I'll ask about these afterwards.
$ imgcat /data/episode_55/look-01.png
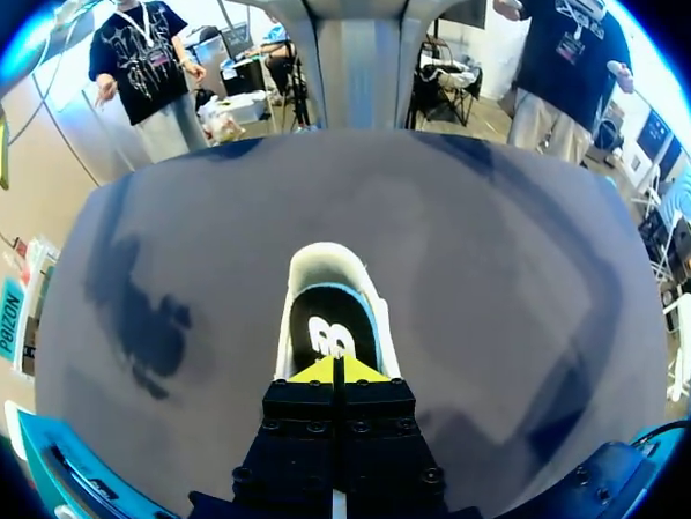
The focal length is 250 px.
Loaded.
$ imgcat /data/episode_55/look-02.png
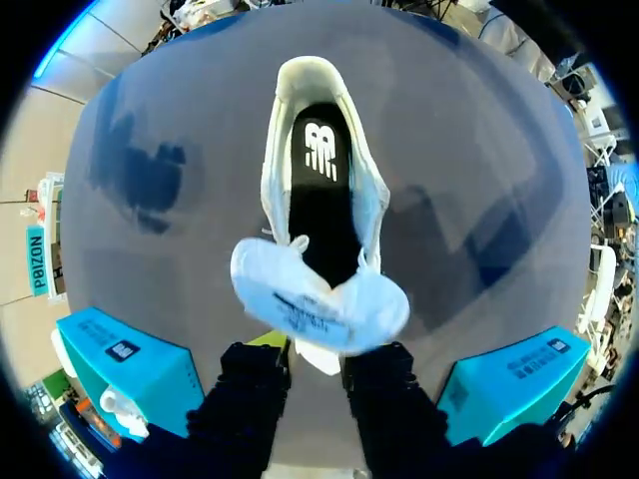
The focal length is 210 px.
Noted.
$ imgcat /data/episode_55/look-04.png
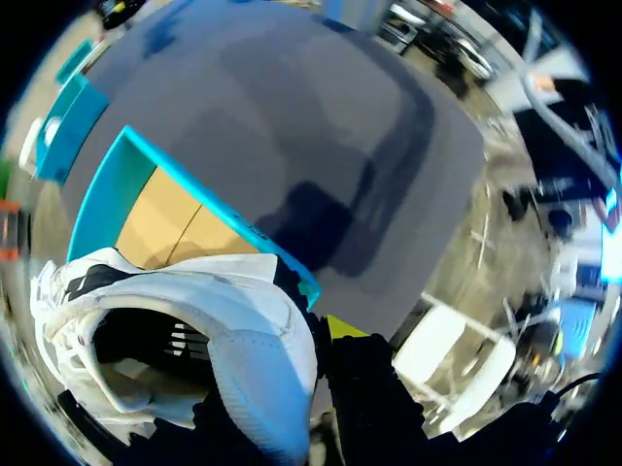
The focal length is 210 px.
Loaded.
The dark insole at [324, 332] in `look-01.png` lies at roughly 0.145 m from the camera.
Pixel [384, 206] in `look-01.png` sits 0.312 m from the camera.
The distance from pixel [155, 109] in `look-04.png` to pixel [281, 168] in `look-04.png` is 0.367 m.
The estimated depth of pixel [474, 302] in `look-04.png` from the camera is 1.296 m.
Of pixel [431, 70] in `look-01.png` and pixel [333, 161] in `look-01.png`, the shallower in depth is pixel [333, 161] in `look-01.png`.
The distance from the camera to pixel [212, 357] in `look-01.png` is 0.224 m.
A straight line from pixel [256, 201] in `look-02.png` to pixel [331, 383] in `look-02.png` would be 0.258 m long.
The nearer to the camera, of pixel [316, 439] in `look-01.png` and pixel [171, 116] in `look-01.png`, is pixel [316, 439] in `look-01.png`.
